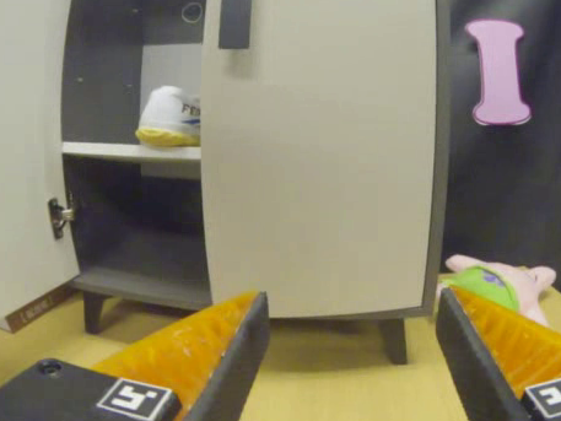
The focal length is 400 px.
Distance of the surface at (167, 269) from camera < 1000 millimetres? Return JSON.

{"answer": true}

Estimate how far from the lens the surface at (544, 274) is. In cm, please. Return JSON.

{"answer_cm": 64.3}

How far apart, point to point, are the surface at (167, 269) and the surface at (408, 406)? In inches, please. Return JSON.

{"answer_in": 15.2}

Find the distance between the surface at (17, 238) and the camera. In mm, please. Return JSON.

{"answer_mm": 403}

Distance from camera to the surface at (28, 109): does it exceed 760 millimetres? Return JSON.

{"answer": false}

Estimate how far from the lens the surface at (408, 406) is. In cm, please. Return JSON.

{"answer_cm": 41.0}

